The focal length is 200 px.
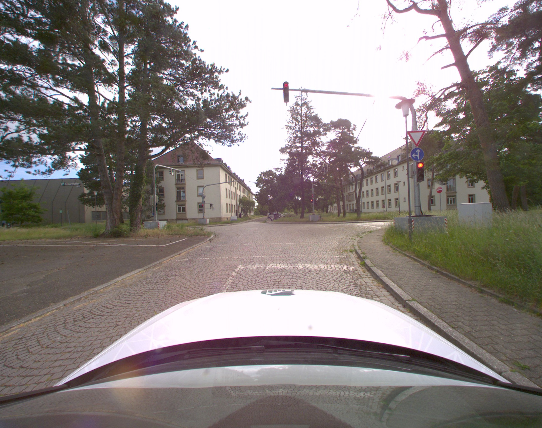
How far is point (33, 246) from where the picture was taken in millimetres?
10274

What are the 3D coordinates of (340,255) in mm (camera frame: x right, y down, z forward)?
(2357, 1503, 7241)

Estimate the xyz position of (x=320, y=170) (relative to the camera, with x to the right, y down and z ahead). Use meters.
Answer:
(6.96, -6.42, 30.85)

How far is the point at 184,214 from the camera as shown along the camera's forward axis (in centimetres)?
4204

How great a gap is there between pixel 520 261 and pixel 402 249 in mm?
3770

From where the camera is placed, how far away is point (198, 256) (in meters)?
7.56

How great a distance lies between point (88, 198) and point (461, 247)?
49688 mm

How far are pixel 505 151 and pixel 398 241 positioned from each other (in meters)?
9.00

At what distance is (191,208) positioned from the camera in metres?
42.2

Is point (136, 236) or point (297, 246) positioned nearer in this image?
point (297, 246)

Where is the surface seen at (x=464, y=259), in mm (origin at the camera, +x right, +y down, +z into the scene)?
(4055, 988, 4346)

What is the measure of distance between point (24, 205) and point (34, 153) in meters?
32.6

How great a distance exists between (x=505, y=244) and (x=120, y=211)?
62.5 feet

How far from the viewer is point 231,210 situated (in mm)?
51983

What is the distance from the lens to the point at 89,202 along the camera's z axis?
32.9 metres

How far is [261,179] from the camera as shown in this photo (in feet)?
166

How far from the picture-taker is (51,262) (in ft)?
22.1

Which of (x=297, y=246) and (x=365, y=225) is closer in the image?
(x=297, y=246)

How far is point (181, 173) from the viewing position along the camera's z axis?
42.3 meters

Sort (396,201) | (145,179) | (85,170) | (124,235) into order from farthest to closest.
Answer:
1. (396,201)
2. (85,170)
3. (145,179)
4. (124,235)

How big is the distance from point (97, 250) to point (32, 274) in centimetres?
377

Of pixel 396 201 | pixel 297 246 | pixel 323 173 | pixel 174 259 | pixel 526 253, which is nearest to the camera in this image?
pixel 526 253
